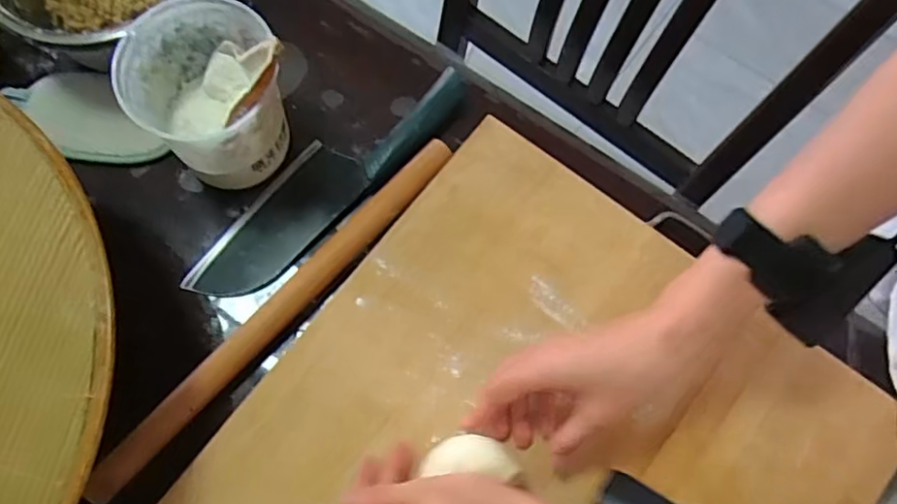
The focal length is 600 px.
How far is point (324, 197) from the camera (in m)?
0.505
